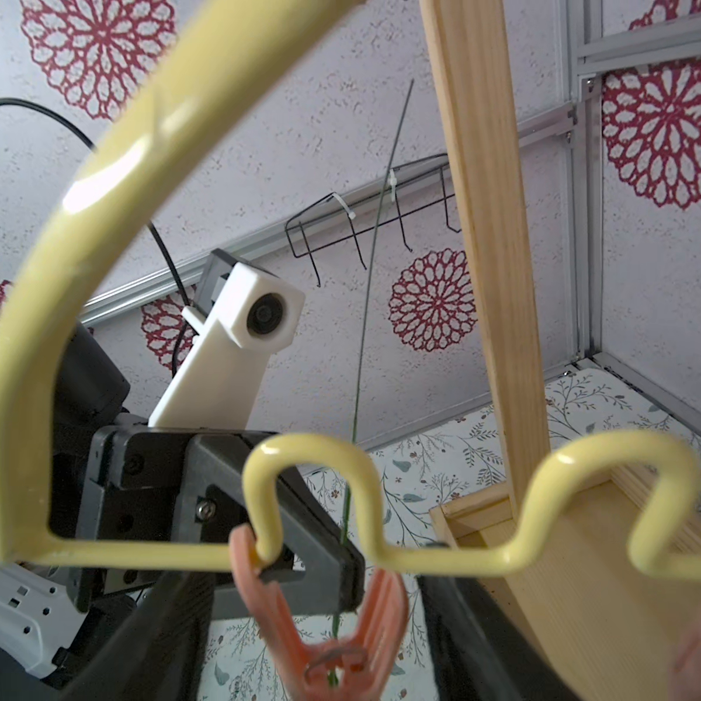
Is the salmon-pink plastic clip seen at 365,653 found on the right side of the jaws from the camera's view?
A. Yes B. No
A
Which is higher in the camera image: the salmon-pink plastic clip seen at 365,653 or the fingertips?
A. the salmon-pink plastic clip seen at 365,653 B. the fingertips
B
